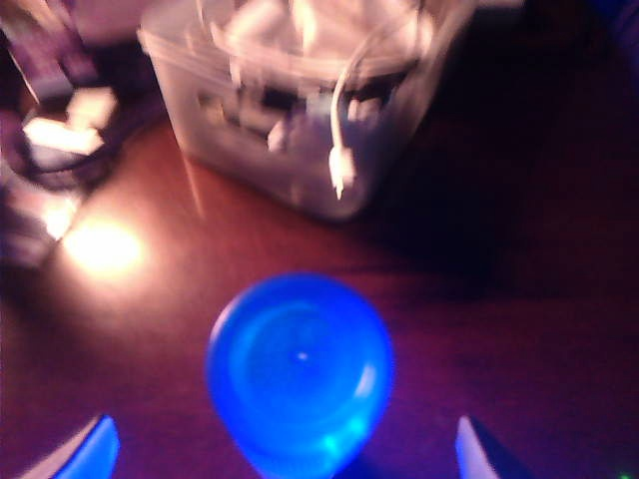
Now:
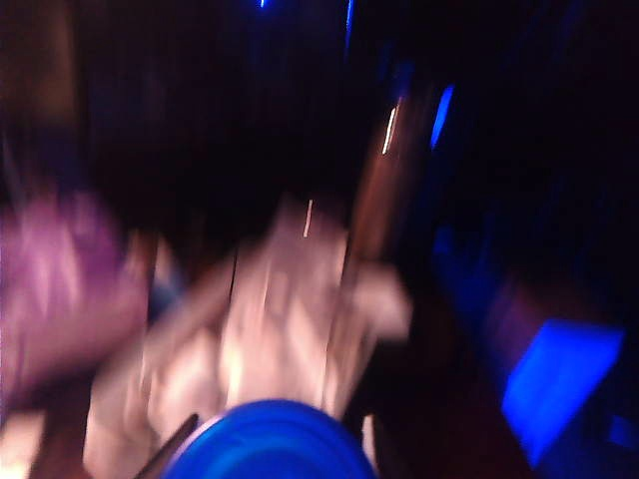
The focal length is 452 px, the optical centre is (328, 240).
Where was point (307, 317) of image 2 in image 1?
out of view
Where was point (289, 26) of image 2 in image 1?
out of view
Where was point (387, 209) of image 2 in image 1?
out of view
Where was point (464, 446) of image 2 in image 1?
[585, 133]
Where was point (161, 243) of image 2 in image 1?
out of view
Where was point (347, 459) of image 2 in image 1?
on the gripper
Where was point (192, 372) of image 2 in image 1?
[258, 25]
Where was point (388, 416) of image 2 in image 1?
[492, 105]
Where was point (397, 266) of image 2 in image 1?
out of view
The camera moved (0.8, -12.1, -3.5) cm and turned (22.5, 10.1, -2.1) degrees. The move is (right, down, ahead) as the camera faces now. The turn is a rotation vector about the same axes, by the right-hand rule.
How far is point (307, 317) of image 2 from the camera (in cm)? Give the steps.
Same point in image 1: out of view, so can't triangulate
Depth by eye ~ 41.9 cm
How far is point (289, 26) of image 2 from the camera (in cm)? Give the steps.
Same point in image 1: out of view, so can't triangulate
Depth by eye ~ 88.9 cm
